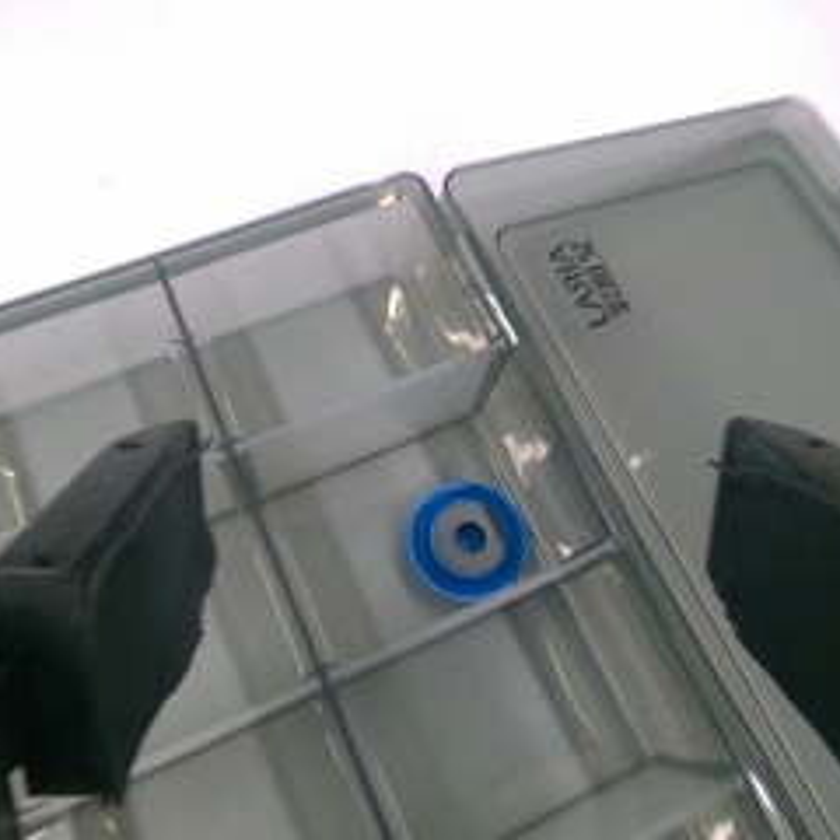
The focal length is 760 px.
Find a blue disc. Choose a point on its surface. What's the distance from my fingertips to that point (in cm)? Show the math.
Where the fingertips would meet: at (451, 464), depth ≈ 11.2 cm
Blue disc: at (467, 530), depth ≈ 19.0 cm
Ahead = object depth - fingertip depth = 19.0 - 11.2 = 7.8 cm
Right of the fingertips ≈ 1.0 cm
Down from the fingertips ≈ 2.1 cm
Total distance = √(ahead² + right² + down²) = √(7.8² + 1.0² + 2.1²) = 8.1 cm
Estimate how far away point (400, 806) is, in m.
0.171
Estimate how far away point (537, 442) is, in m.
0.201
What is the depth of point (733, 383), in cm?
20.6
